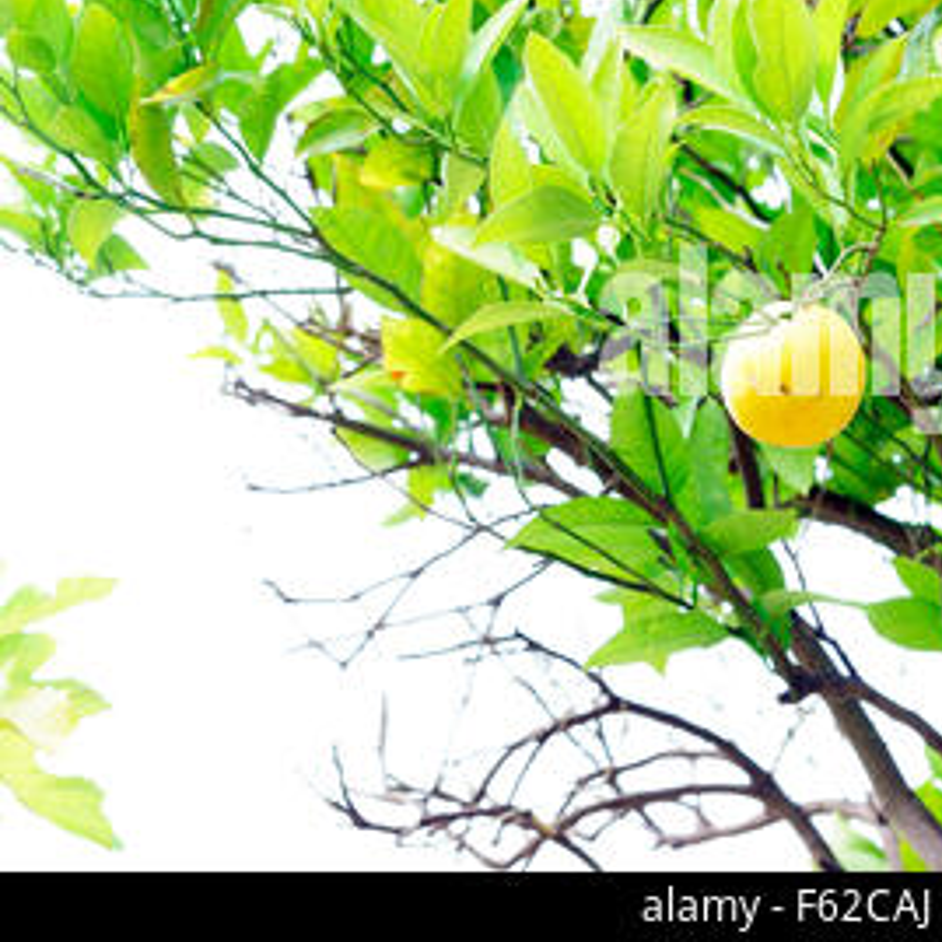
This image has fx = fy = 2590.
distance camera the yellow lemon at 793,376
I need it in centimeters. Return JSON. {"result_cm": 119.0}
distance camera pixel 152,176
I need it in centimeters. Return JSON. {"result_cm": 137.4}
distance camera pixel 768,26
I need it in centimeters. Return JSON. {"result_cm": 115.2}
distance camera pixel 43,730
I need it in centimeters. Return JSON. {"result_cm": 162.8}
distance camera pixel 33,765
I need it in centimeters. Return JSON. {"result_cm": 162.4}
